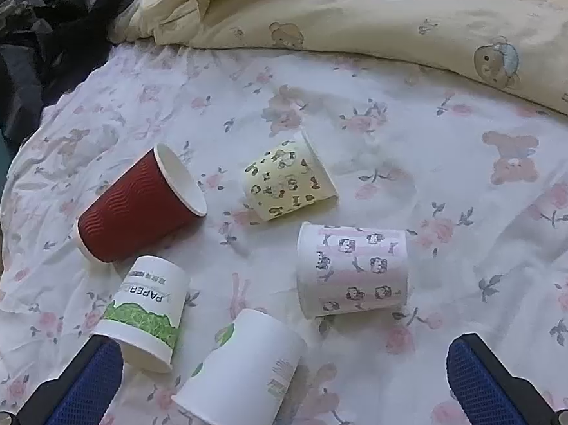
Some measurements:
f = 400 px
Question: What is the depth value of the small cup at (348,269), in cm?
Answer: Roughly 24.5 centimeters from the viewpoint.

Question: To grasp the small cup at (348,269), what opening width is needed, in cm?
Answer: I'd put it at 7.0 centimeters.

